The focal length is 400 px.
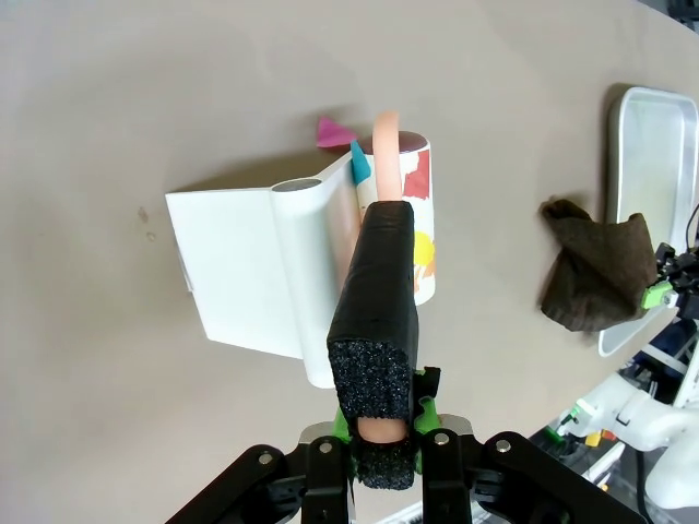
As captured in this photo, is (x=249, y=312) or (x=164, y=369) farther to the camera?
(x=164, y=369)

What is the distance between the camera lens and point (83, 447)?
244 mm

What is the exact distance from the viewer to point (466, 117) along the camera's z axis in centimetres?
28.5

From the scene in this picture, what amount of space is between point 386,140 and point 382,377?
118mm

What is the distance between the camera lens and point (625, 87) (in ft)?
1.174

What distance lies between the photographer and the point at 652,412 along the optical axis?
60.9 centimetres

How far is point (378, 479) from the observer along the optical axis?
0.366 feet

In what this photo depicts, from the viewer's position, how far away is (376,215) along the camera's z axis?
0.478 feet

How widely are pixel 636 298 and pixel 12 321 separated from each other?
521mm

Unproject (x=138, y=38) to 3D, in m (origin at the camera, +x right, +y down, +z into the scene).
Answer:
(-0.122, -0.132, 0.180)

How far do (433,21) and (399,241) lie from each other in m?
0.212

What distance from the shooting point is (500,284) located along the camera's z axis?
0.361 metres

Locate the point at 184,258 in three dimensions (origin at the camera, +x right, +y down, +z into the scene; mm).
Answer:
(-102, -6, 232)

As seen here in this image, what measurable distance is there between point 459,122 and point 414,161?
0.350ft

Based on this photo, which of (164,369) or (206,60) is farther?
(164,369)

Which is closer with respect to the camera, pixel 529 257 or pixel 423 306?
pixel 423 306

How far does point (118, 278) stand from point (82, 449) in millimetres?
156

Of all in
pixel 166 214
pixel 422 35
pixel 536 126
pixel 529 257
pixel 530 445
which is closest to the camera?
pixel 530 445

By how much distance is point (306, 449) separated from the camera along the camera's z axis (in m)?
0.103

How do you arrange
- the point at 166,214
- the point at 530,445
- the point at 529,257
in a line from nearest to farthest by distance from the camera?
1. the point at 530,445
2. the point at 166,214
3. the point at 529,257

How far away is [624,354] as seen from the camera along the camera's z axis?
0.569 metres

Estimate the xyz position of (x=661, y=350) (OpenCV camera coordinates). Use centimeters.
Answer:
(164.0, 43.7, 159.7)

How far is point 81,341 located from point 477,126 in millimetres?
334
